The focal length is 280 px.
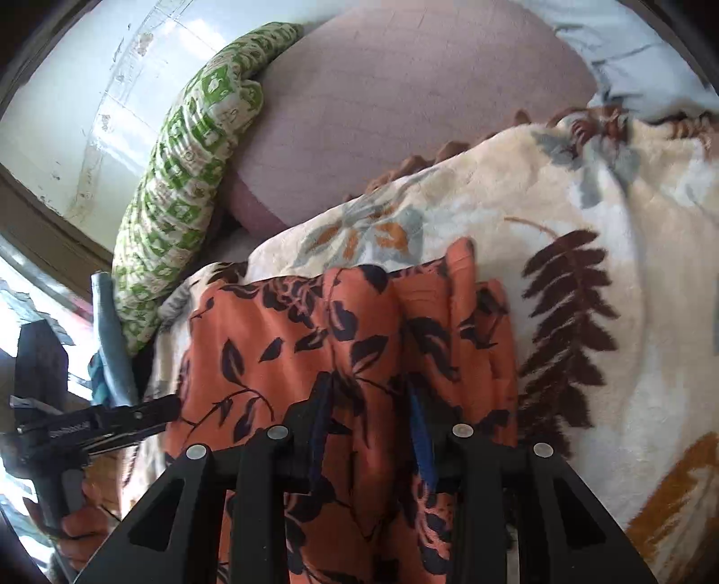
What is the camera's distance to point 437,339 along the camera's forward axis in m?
0.119

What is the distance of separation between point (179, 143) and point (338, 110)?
0.190 meters

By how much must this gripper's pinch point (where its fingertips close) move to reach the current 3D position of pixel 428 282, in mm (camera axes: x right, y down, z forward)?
(30, -48, 5)

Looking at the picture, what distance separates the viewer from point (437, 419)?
8.6 centimetres

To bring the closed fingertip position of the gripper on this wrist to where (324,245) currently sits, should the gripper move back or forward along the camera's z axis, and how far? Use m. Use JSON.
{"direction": "forward", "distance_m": 0.142}

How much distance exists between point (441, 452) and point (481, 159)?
0.715 ft

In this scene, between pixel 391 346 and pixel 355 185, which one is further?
pixel 355 185

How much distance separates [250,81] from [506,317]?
339mm

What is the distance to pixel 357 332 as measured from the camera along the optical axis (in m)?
0.113

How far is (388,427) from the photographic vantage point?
10.4 cm

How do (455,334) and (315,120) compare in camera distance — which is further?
(315,120)

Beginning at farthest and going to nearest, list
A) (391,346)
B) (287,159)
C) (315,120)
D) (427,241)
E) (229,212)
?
(229,212) > (287,159) > (315,120) > (427,241) > (391,346)

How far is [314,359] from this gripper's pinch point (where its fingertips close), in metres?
0.029

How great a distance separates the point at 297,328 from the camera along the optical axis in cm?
14.7

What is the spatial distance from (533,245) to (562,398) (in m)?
0.094

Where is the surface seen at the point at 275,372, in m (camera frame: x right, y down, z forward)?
(-0.047, 0.035, 0.138)

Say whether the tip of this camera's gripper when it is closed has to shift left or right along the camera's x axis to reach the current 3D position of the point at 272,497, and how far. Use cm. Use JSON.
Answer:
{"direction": "left", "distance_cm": 2.4}

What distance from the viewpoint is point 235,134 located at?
25.9cm

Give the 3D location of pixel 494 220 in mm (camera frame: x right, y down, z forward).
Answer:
(91, -60, 172)

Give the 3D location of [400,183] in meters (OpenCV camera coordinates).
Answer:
(0.033, -0.116, 0.241)

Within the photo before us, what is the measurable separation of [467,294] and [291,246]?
224mm

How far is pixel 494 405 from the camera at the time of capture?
0.107 meters

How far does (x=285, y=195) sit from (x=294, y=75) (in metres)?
0.164

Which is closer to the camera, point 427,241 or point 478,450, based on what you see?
point 478,450

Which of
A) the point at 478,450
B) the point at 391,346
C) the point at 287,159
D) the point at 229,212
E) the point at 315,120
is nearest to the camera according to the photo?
the point at 478,450

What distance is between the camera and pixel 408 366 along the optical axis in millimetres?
118

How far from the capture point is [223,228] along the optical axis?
0.416 meters
